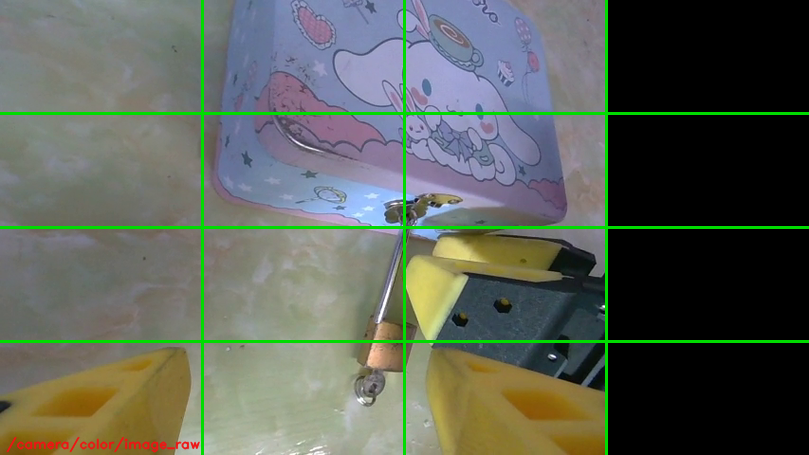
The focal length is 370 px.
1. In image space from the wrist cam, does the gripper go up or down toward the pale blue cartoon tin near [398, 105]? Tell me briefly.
Nudge it up.
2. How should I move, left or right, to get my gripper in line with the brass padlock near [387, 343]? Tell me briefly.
Hmm, right.
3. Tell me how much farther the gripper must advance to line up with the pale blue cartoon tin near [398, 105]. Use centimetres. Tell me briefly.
The pale blue cartoon tin near [398, 105]: 8.4 cm.
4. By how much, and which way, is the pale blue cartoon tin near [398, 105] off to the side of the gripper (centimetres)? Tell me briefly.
For the pale blue cartoon tin near [398, 105]: 3.5 cm right.
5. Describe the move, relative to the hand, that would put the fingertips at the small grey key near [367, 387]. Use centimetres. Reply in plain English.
To get to the small grey key near [367, 387]: 3.2 cm right, 9.8 cm down and 6.3 cm forward.
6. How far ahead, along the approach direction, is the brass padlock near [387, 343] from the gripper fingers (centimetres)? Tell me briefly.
That'd be 6.8 cm.
